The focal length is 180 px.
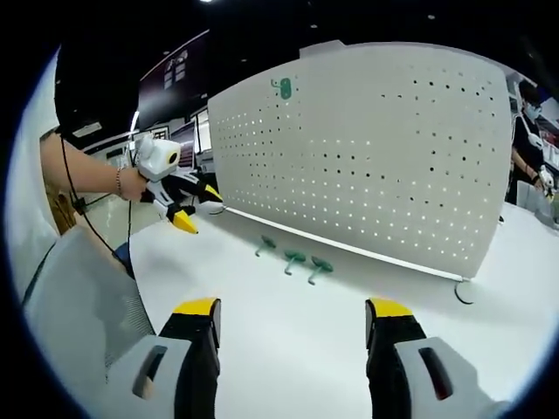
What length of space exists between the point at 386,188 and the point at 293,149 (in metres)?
0.190

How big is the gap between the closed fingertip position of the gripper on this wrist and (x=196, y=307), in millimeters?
77

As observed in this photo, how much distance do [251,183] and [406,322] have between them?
17.49 inches

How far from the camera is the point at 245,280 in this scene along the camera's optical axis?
11.55 inches

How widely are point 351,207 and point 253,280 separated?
0.694 ft

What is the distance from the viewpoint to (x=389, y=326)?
0.233 ft

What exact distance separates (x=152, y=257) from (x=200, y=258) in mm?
148

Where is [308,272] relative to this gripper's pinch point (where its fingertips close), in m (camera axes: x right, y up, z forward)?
(0.021, -0.044, 0.177)

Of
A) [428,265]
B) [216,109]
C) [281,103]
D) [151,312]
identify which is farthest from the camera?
[216,109]

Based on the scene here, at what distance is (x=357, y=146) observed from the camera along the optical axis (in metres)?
0.266

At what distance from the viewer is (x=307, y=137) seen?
31.6 centimetres

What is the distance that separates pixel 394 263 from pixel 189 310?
32.8cm

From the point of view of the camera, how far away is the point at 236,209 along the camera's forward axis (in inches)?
22.89

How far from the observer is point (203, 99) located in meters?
0.562

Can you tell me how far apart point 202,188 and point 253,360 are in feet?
1.069

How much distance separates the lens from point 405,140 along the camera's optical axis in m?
0.214

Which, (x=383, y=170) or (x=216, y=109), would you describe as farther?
(x=216, y=109)

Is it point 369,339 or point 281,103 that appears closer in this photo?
point 369,339

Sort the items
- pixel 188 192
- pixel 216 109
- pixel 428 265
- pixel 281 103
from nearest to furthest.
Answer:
1. pixel 428 265
2. pixel 281 103
3. pixel 188 192
4. pixel 216 109

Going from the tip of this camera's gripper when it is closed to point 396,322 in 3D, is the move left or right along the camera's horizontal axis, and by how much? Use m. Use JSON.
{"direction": "right", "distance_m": 0.045}

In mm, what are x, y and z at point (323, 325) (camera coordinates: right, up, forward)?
(44, -143, 205)

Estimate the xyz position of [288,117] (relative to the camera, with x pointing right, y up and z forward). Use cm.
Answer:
(-0.2, 18.8, 32.3)

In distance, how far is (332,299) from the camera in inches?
9.60

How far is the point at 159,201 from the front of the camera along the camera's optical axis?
0.259m

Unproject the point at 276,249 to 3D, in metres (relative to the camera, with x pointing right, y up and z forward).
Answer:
(-0.027, -0.071, 0.375)

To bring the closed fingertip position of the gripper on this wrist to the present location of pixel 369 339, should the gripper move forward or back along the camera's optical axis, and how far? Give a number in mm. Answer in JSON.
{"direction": "back", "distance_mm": 48}

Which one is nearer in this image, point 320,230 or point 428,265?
point 428,265
